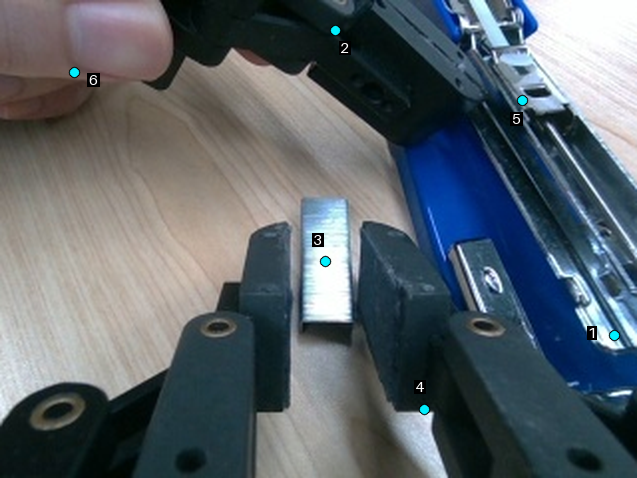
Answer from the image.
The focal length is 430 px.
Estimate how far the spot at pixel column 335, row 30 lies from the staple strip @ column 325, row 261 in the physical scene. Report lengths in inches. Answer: Approx. 2.0 in.
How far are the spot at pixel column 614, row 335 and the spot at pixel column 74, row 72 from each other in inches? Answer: Approx. 4.4 in.
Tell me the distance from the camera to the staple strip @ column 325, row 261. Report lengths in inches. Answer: Approx. 3.8 in.
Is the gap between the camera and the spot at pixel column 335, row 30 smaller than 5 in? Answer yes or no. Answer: Yes.
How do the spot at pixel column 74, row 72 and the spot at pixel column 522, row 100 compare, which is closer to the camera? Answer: The spot at pixel column 74, row 72.
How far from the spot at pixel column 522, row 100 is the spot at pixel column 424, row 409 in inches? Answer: Approx. 3.0 in.
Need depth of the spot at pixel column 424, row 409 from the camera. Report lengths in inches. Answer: Approx. 3.0 in.
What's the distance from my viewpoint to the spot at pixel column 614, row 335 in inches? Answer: Approx. 3.4 in.
